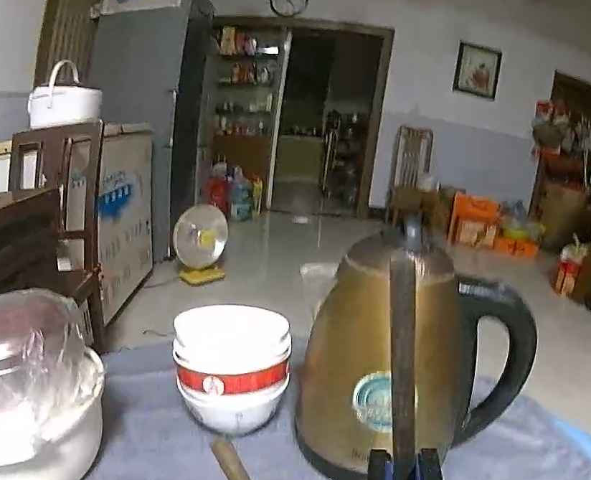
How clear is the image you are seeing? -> It is somewhat soft and grainy, with little fine detail in the background.
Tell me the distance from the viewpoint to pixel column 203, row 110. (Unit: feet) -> ~11 feet
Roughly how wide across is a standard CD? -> About 12 centimetres
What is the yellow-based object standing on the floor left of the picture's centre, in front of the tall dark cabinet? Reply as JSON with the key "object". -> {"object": "electric fan"}
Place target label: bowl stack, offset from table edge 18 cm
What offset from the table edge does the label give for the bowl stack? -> 18 cm
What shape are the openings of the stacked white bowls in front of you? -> The bowls have round openings.
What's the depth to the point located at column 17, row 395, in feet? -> ~1 foot
